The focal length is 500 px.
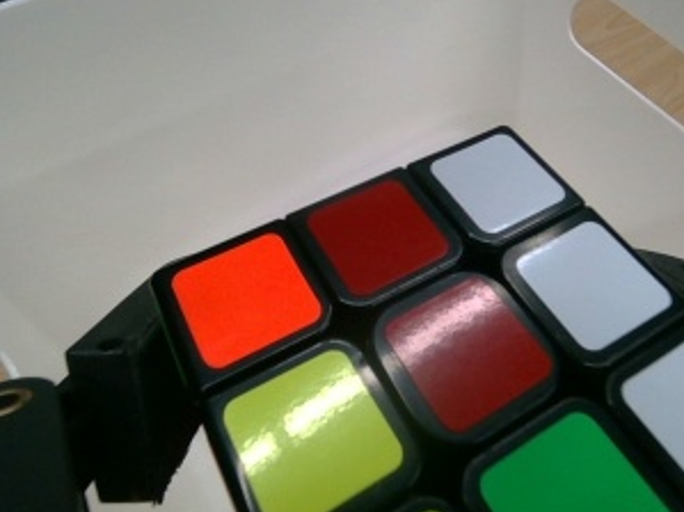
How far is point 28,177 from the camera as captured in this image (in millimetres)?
162

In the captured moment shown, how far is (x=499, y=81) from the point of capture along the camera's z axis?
0.260 meters

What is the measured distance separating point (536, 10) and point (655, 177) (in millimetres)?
95

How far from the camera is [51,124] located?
156mm

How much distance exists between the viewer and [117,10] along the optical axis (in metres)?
0.145

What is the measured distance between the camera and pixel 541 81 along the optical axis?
244 millimetres

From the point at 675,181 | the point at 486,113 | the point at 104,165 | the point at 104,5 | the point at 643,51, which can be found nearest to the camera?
the point at 104,5

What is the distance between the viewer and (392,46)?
226 mm

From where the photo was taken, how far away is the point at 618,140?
0.224 metres

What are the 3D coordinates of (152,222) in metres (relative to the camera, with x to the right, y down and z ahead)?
(-0.079, -0.014, 0.211)

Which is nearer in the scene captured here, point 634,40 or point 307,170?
point 307,170

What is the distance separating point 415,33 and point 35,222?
0.175 metres

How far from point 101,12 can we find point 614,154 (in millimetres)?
219

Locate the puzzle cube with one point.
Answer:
[460, 362]

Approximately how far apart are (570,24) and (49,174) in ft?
0.727

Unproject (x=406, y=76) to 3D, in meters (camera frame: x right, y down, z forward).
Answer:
(0.033, -0.091, 0.247)

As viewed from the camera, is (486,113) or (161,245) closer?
(161,245)

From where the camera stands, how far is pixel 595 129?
0.760 feet
